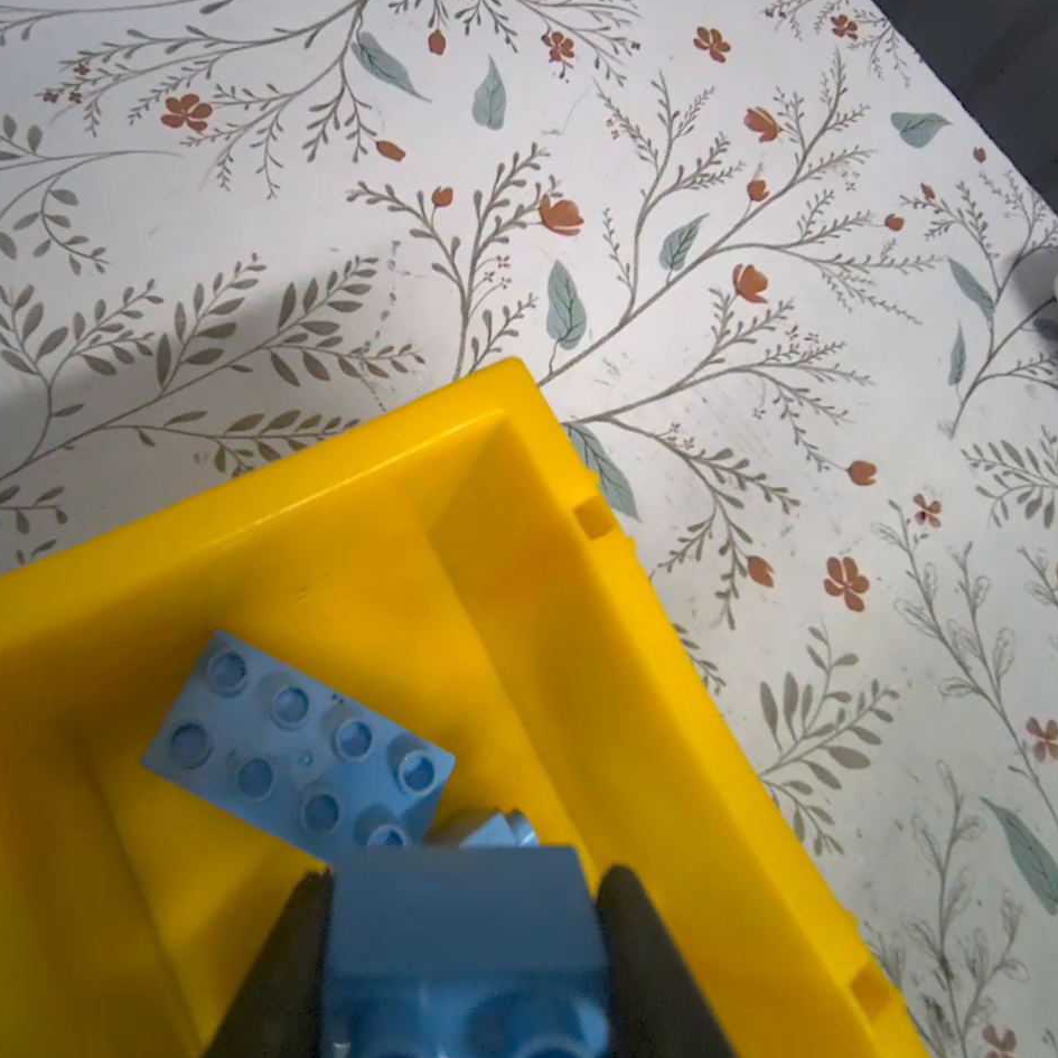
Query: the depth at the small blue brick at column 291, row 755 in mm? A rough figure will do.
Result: 163 millimeters
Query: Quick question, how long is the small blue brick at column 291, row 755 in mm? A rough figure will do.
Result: 60 millimeters
